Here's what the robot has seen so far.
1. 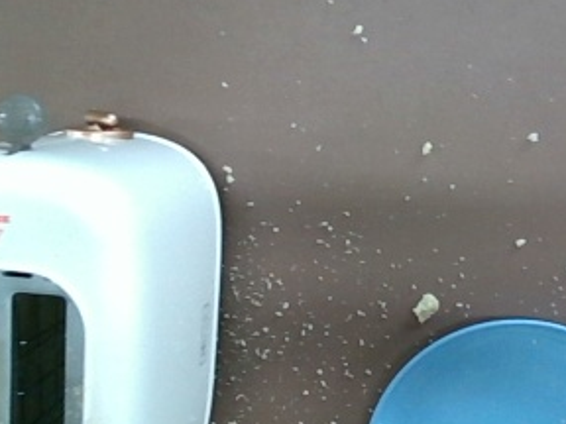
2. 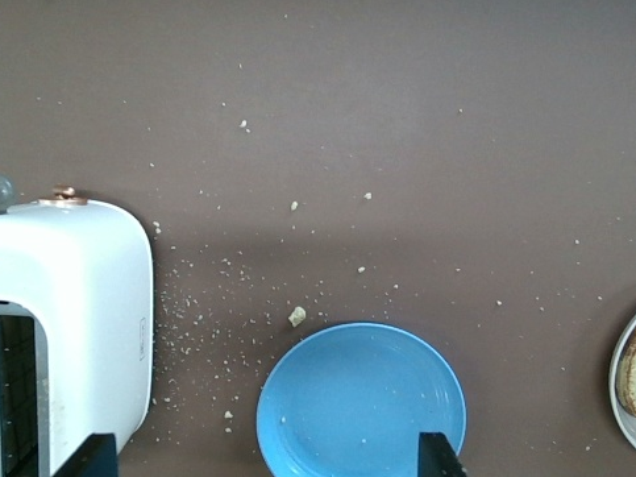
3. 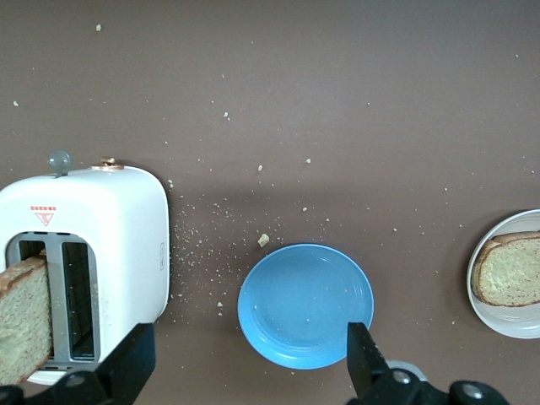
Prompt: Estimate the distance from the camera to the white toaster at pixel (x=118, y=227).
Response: 32.3 centimeters

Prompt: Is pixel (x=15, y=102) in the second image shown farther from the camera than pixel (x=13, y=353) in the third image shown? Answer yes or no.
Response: Yes

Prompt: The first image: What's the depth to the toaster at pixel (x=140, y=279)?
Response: 36.8 centimeters

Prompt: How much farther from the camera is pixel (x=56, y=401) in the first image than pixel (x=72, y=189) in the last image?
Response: 10.2 centimeters

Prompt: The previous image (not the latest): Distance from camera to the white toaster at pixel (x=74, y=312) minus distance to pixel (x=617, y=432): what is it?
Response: -19.6 centimeters

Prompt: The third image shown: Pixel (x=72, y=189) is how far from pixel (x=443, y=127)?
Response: 46.2 centimeters

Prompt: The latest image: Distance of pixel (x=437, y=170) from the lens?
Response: 46.5 centimeters

